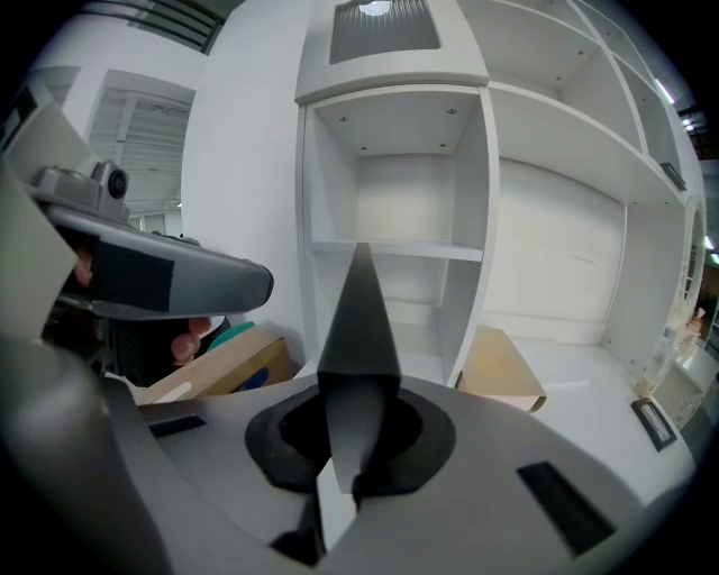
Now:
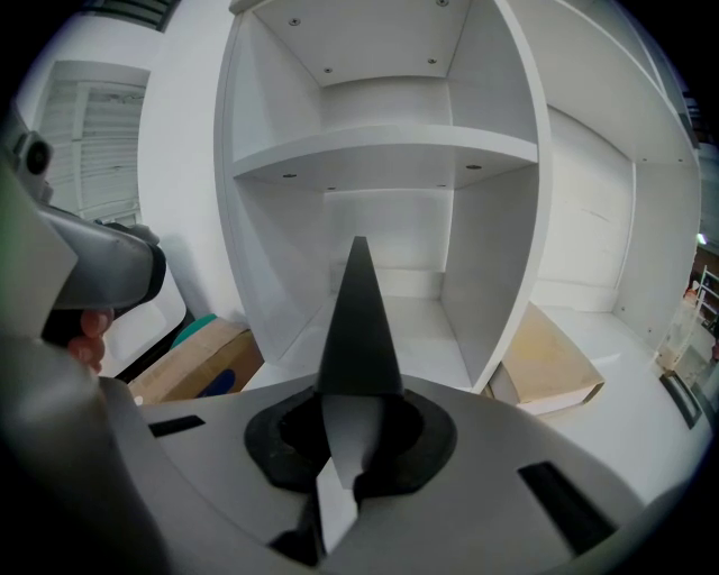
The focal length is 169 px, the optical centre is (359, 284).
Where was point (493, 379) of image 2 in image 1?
[459, 382]
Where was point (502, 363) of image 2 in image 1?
[462, 372]
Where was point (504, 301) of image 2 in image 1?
[462, 333]
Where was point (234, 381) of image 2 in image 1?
[266, 378]
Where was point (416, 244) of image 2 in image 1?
[421, 284]
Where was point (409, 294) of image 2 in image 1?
[413, 322]
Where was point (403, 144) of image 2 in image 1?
[407, 253]
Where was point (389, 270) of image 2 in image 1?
[399, 301]
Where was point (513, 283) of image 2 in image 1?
[466, 323]
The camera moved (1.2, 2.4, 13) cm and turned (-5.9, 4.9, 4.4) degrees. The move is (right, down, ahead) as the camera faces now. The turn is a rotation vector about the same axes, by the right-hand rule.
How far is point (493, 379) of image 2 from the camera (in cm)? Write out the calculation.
Same point in image 1: (459, 382)
Lens distortion: too large to triangulate
Depth ≈ 14.9 cm
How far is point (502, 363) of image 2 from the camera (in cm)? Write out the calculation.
Same point in image 1: (462, 372)
Lens distortion: too large to triangulate
Depth ≈ 13.9 cm
